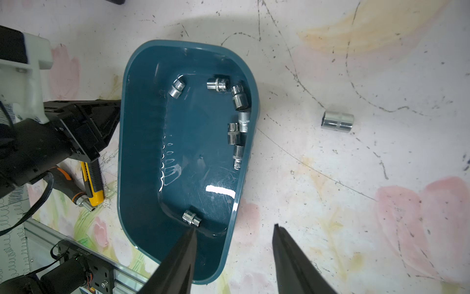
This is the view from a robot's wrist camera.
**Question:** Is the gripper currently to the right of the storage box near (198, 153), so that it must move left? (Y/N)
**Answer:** Y

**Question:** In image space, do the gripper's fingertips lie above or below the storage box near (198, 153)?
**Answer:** below

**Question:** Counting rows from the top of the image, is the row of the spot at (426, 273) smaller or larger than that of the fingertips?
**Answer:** larger

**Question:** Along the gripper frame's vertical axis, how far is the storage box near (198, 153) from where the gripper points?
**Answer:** 32 millimeters down

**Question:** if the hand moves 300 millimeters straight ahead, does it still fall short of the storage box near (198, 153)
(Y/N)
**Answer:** N

